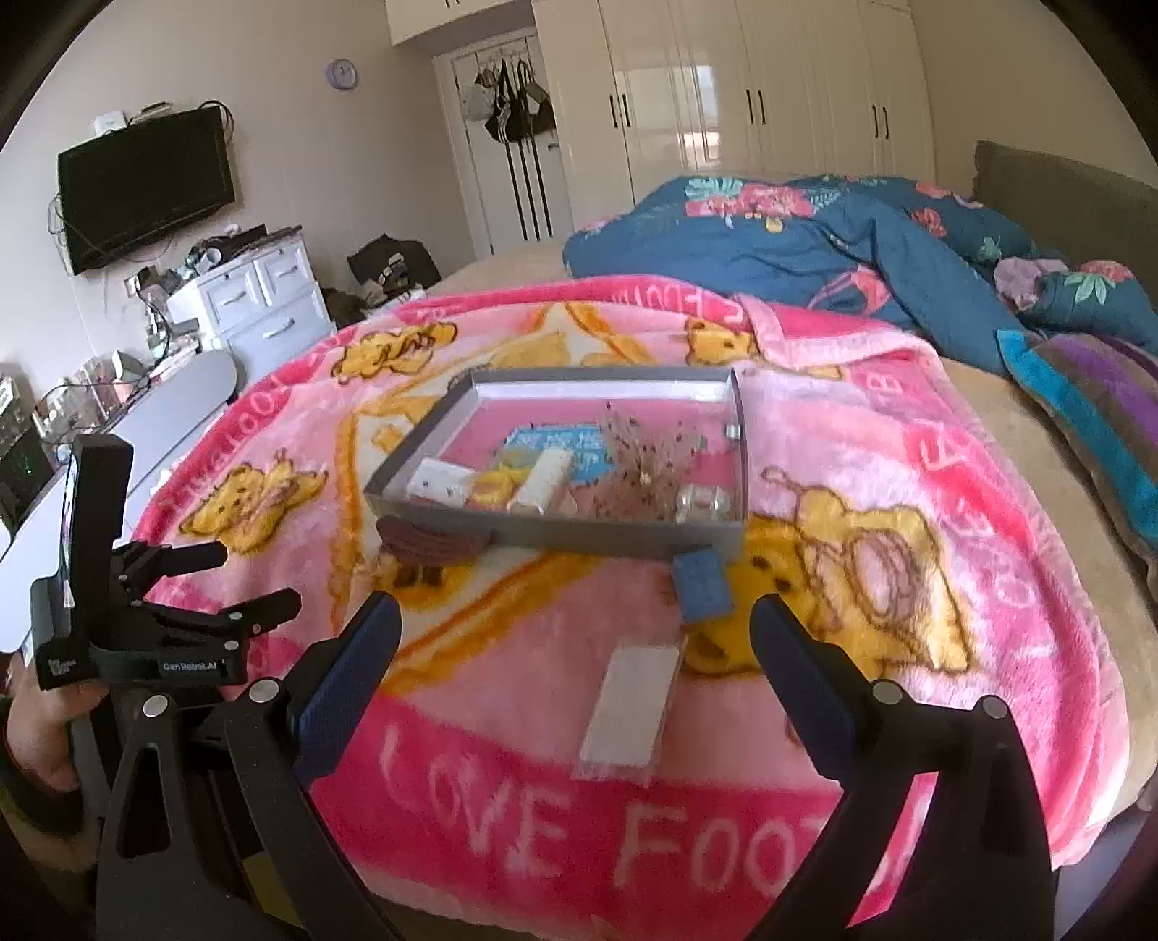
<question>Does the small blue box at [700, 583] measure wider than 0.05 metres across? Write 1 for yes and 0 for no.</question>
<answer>0</answer>
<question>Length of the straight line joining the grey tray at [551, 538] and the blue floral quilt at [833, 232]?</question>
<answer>Approx. 0.609 metres</answer>
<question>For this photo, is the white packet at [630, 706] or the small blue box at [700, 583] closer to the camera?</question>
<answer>The white packet</answer>
